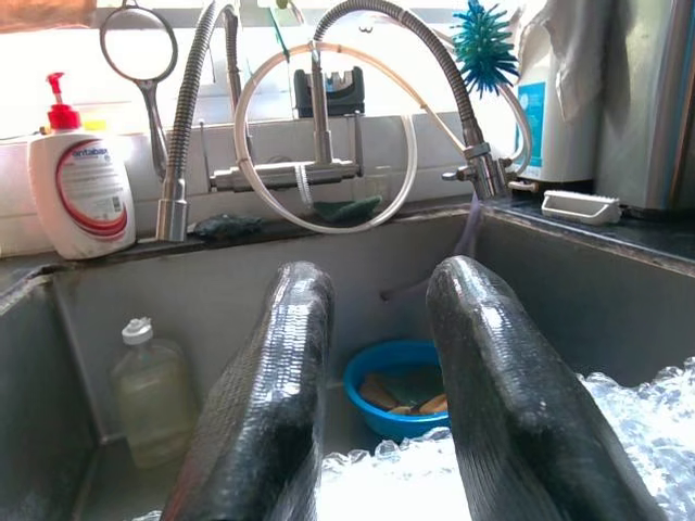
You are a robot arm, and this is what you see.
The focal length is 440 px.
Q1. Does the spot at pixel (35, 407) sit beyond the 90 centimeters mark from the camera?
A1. no

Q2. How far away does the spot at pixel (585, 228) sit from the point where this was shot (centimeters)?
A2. 44.0

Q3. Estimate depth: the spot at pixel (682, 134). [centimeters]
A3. 42.6

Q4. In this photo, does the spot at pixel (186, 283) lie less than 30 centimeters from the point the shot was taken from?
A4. no

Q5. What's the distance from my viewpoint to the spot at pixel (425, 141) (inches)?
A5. 23.9

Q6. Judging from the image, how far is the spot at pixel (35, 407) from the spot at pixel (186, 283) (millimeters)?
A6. 185

